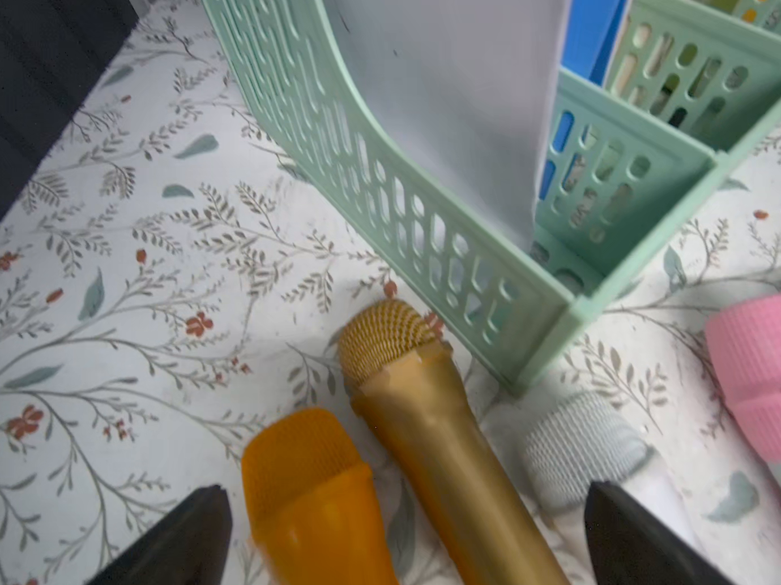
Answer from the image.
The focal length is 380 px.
In this picture, how far from the camera is the gold microphone at (400, 371) (meters)? Answer: 0.151
Left/right offset of the orange microphone at (310, 496) with respect to the end effector (meters)? Answer: 0.032 left
how far do I still have to push forward to be even with the orange microphone at (310, 496)
In meters, please. Answer: 0.025
